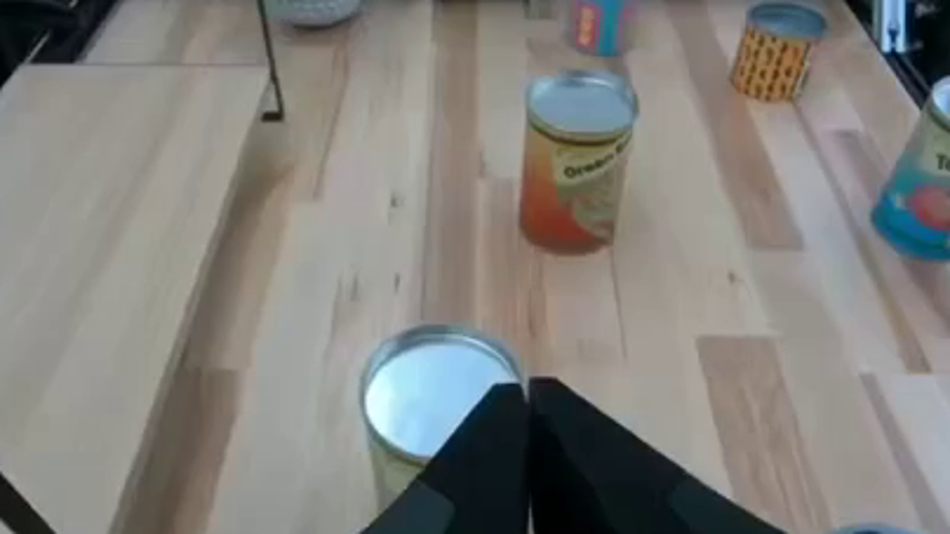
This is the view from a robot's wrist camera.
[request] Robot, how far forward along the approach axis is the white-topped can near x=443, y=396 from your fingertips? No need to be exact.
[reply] About 0.18 m.
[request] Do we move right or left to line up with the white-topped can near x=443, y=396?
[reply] Left.
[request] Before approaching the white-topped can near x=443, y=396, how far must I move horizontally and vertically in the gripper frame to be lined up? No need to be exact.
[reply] Left 0.01 m / down 0.09 m.
